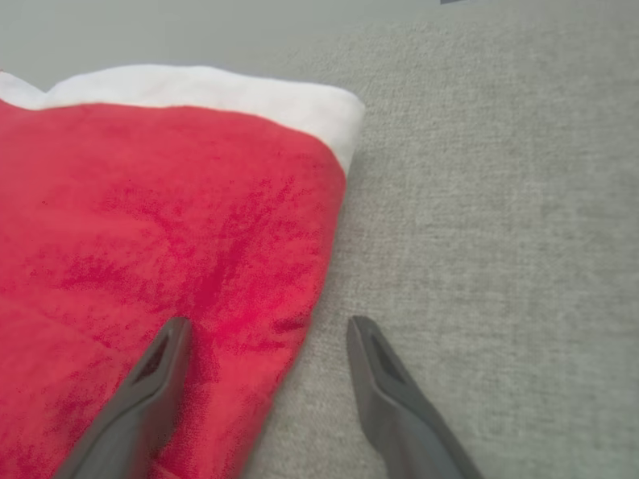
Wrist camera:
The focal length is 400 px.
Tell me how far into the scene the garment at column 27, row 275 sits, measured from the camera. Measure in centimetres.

around 9.2 cm

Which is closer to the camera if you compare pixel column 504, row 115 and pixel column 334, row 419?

pixel column 334, row 419

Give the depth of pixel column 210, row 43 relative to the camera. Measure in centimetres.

around 63.0 cm

